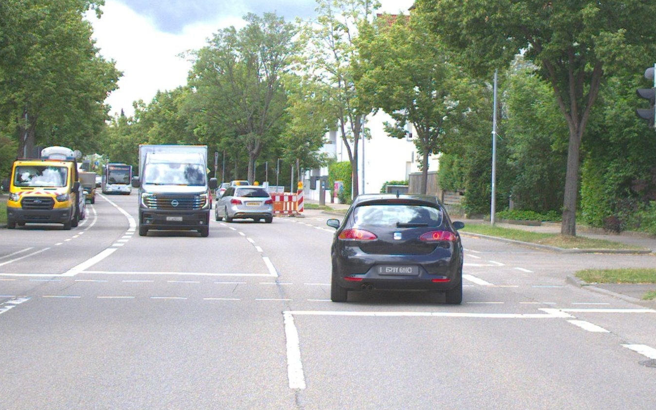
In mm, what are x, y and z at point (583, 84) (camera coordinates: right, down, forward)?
(6760, -3170, 44342)

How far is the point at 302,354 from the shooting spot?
15.4m

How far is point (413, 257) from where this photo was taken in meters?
20.9

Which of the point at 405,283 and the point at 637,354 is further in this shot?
the point at 405,283

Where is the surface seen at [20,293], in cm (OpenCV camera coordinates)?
(-424, 121, 2312)

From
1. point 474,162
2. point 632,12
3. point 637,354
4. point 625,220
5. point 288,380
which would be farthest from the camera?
point 474,162

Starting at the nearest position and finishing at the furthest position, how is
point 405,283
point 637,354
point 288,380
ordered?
point 288,380 → point 637,354 → point 405,283

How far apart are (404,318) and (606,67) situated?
2390cm

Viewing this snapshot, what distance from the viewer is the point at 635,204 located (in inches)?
2002

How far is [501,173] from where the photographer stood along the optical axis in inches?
2944

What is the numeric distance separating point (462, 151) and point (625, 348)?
53629 mm

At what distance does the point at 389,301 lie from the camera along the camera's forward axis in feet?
73.8

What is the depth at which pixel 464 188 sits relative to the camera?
7756cm

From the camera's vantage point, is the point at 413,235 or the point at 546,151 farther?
the point at 546,151

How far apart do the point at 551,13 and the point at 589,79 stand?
8.62 ft

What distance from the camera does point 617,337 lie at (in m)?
18.0

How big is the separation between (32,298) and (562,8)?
2363 cm

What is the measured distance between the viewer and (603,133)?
51.9m

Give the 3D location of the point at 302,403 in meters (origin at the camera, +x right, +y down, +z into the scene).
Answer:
(-0.18, 1.40, 11.94)

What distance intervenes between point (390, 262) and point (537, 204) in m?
46.8

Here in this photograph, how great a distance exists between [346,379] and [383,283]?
24.5ft

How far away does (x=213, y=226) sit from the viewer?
48.4 m

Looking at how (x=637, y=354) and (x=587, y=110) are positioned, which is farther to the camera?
(x=587, y=110)
